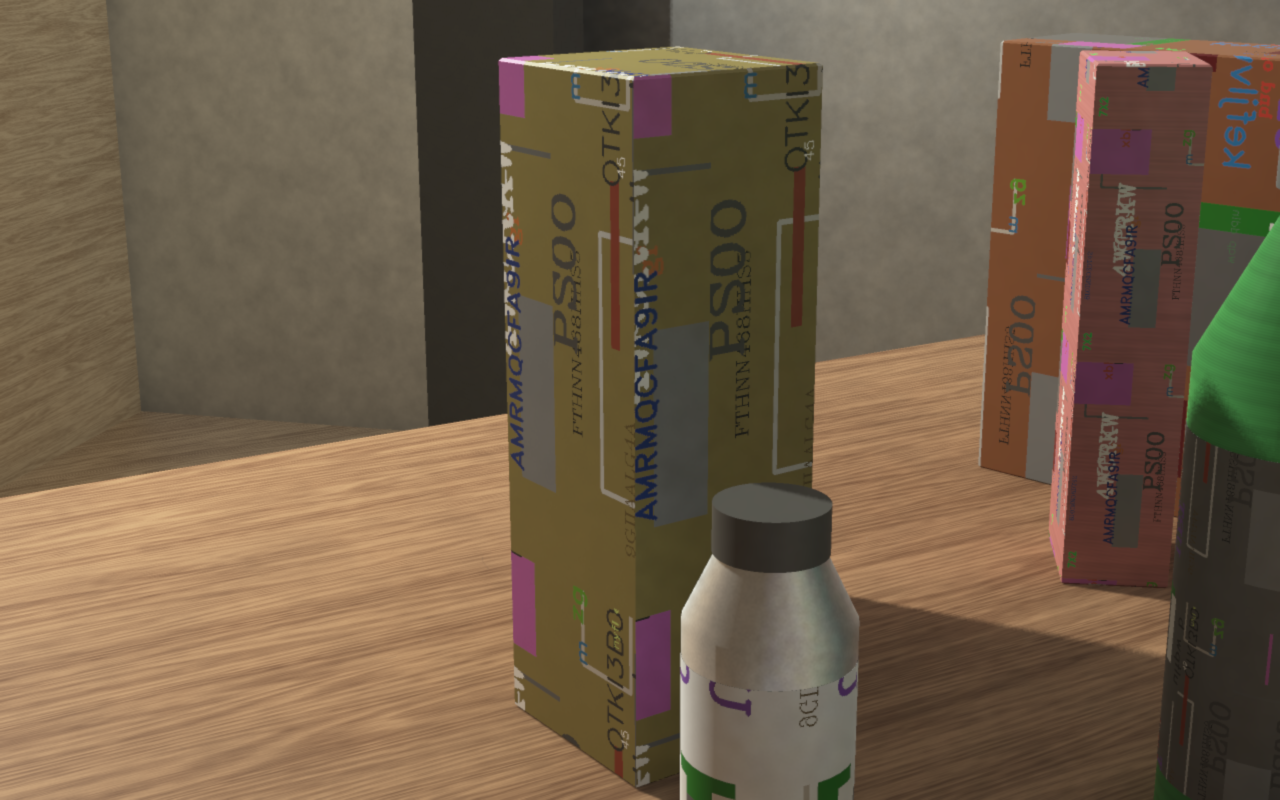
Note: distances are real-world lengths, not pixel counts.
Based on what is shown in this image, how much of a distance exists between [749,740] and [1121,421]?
257mm

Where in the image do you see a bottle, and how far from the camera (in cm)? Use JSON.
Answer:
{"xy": [769, 655], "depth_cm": 42.6}

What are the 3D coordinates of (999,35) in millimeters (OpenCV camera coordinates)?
(663, -672, 3246)

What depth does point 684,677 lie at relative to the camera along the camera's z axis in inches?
17.55

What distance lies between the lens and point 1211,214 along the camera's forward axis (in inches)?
26.80

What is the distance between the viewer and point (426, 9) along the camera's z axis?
330.5cm

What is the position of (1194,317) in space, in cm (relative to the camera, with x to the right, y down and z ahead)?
(21.9, -3.3, 69.5)

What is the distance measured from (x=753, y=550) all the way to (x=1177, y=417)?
0.26 m

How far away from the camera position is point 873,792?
1.646 feet

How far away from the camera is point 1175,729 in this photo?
18.53 inches

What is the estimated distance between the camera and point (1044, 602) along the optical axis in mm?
634

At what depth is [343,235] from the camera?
368.0 cm

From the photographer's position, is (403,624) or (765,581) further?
(403,624)

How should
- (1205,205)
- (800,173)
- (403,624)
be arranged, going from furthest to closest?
(1205,205)
(403,624)
(800,173)

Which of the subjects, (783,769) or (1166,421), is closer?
(783,769)

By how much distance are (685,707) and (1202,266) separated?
0.34m

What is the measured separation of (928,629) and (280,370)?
10.868 feet

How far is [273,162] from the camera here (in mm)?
3674
